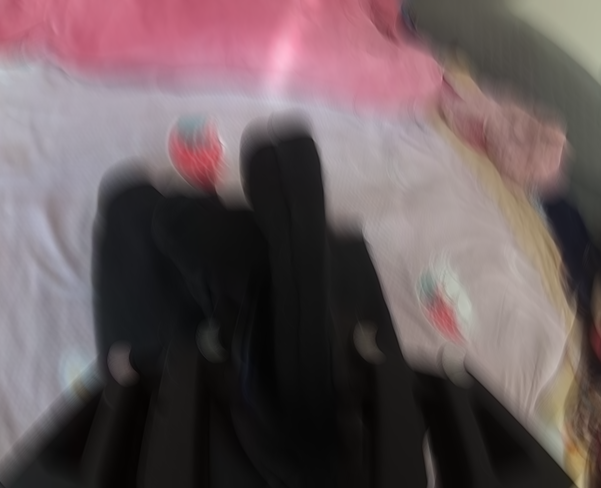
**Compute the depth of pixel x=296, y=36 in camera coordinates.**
32.0cm

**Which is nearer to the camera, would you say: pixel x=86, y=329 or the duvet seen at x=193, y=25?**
pixel x=86, y=329

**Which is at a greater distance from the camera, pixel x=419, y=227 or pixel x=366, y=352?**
pixel x=419, y=227

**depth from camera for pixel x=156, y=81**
29.1cm

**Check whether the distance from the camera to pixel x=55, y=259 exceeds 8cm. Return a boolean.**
true

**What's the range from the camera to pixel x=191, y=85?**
31.0cm

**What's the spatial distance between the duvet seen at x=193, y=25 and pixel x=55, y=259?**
30.8cm

